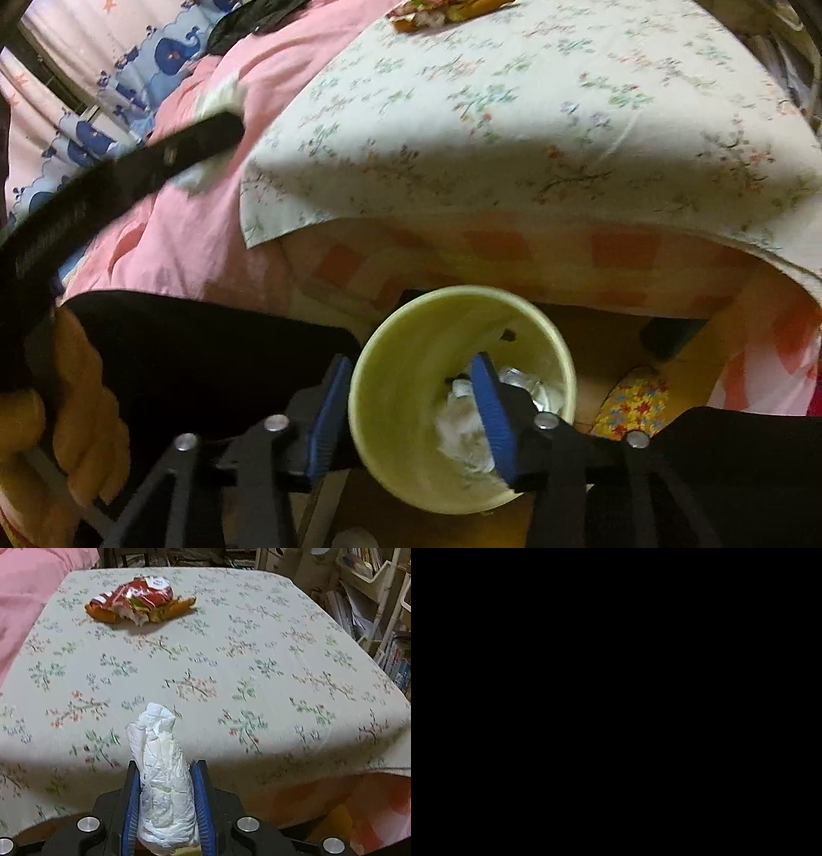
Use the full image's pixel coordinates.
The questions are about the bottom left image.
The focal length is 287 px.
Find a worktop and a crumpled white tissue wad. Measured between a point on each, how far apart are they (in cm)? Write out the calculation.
Worktop: pixel (260, 684), depth ~ 28.9 cm
Crumpled white tissue wad: pixel (163, 782), depth ~ 10.5 cm
Difference in the image plane ~ 11.1 cm
Depth difference = 28.9 - 10.5 = 18.4 cm
Distance = sqrt(difference in the image plane**2 + depth difference**2) = sqrt(11.1**2 + 18.4**2) = 21.5 cm
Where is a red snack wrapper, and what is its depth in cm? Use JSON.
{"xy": [142, 600], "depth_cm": 34.4}
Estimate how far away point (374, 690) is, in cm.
28.1
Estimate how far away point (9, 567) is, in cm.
47.1
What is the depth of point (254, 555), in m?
1.579
